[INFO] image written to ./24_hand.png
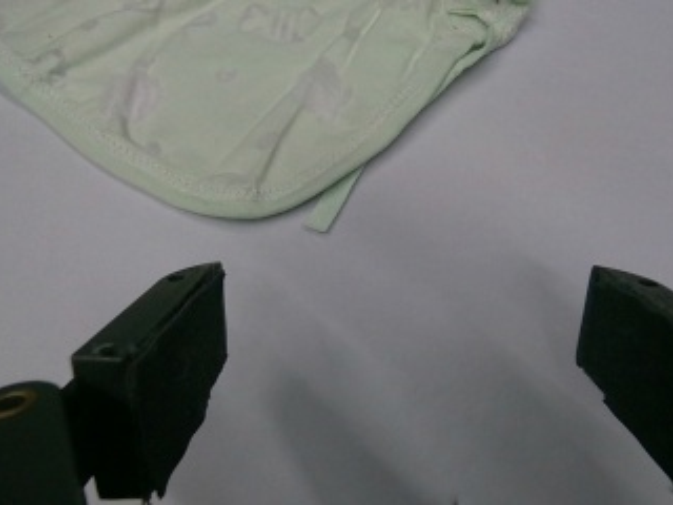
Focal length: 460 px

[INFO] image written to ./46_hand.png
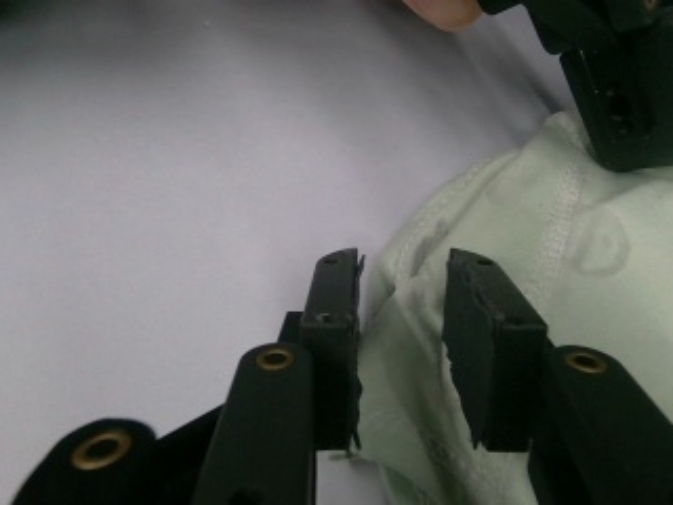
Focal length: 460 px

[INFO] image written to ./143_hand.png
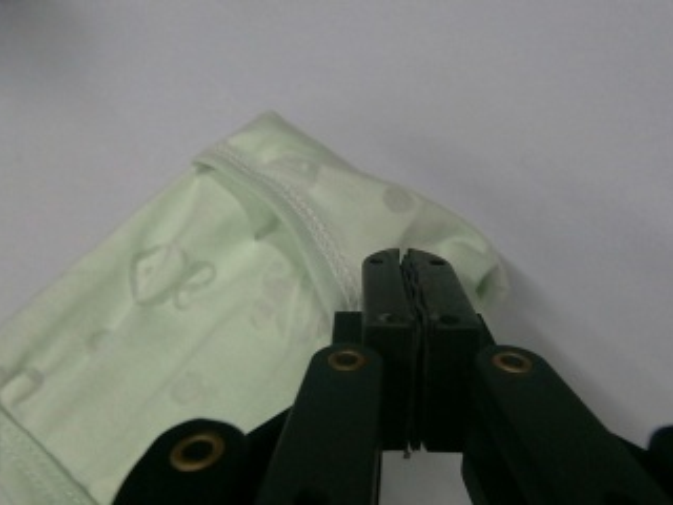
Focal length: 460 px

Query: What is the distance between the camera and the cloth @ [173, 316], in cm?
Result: Looks like 10.7 cm.
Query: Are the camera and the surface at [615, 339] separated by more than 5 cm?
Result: yes
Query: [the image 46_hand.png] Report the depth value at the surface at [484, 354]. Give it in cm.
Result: Estimated at 6.8 cm.
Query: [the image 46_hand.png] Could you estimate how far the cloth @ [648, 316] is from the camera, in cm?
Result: The camera is 8.6 cm from the cloth @ [648, 316].
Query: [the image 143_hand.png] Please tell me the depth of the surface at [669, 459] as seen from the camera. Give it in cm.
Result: Roughly 5.1 cm.
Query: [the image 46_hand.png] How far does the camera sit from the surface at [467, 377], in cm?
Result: Around 7.5 cm.
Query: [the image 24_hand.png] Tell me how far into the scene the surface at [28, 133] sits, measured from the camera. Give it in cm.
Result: Somewhere near 16.3 cm.
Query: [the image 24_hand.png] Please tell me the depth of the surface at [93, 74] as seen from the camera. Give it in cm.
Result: Depth: 17.3 cm.
